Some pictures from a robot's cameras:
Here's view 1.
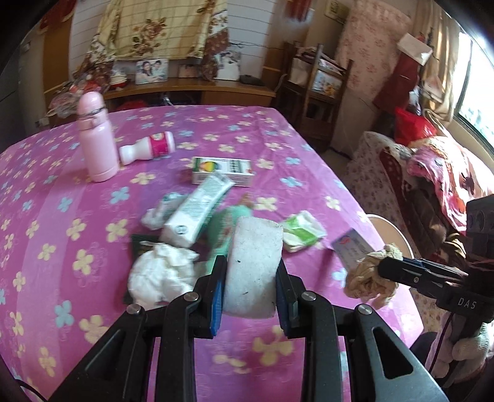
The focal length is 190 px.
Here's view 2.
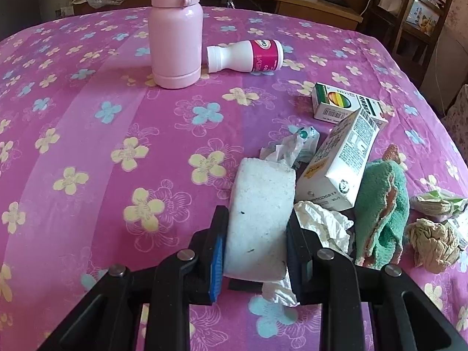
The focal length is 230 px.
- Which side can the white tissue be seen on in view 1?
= left
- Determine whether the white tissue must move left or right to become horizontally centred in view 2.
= left
